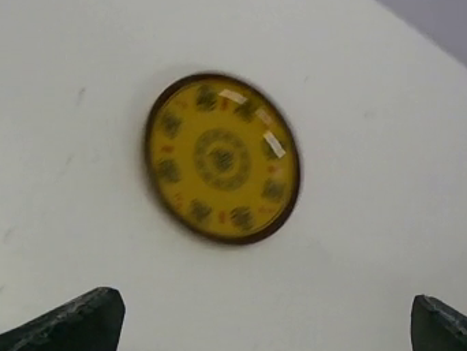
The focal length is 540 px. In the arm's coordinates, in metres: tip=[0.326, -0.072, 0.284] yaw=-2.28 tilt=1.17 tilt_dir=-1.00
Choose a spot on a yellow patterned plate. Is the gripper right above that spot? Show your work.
Yellow patterned plate: at (221, 156)
Spot straight below the gripper: (55, 330)
Gap right in the image ≈ 0.119 m
Gap up in the image ≈ 0.151 m
Image right, in the arm's axes = (cos(yaw), sin(yaw)) = (cos(-2.28), sin(-2.28)) = (-0.651, -0.759)
Image up, in the arm's axes = (-sin(yaw), cos(yaw)) = (0.759, -0.651)
Move = gap right × image right + gap up × image up = 0.119 × (-0.651, -0.759) + 0.151 × (0.759, -0.651) = (0.037, -0.189) m
Target = tip + move = (0.326, -0.072) + (0.037, -0.189) = (0.363, -0.261) m
Length of the move = √(0.037² + (-0.189)²) = 0.193 m
Lined up (within 0.02 m)? 0.193 ≥ 0.02, so no
